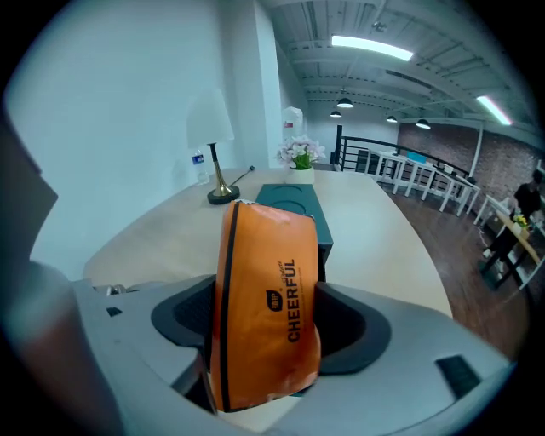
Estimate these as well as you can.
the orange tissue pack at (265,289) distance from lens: 3.4 inches
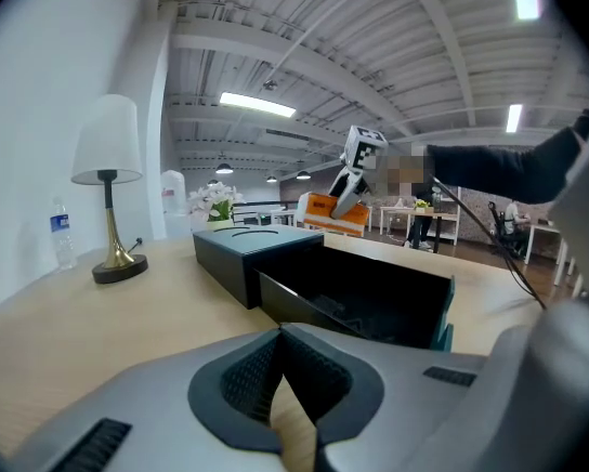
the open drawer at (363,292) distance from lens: 8.2 inches
